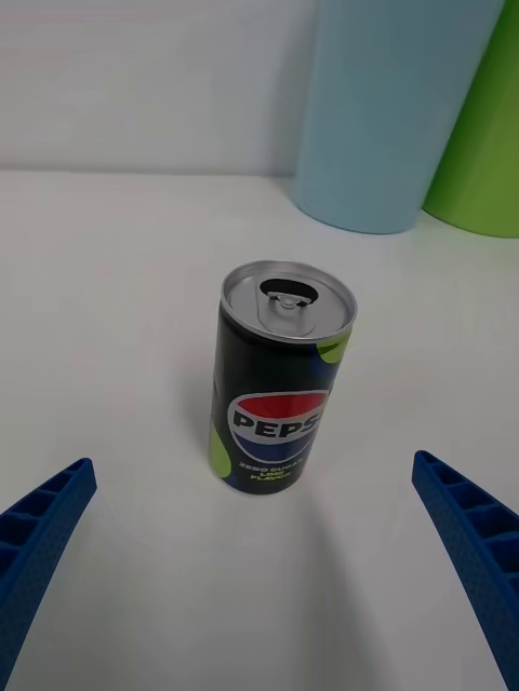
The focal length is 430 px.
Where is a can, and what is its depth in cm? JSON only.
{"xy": [280, 347], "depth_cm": 14.3}
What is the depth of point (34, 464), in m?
0.20
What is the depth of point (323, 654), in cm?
15.2
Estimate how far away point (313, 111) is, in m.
0.43
